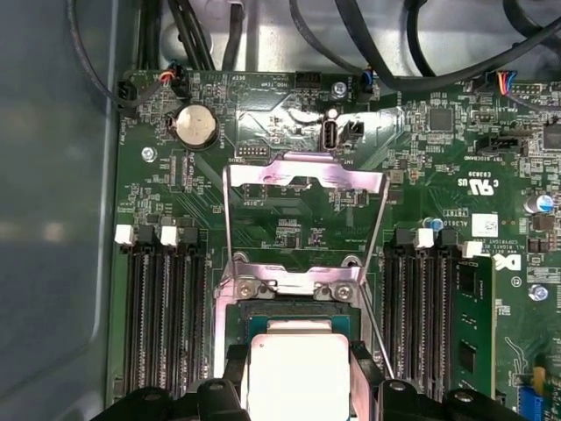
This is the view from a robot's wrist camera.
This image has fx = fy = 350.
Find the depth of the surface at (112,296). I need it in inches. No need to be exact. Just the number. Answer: 7
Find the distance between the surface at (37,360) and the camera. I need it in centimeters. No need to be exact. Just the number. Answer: 12
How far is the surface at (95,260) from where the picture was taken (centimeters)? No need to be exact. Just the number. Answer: 16
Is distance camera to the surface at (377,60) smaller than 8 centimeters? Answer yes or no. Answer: no
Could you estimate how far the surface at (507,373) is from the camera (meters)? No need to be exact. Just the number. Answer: 0.17
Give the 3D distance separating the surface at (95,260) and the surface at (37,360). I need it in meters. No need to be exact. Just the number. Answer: 0.05
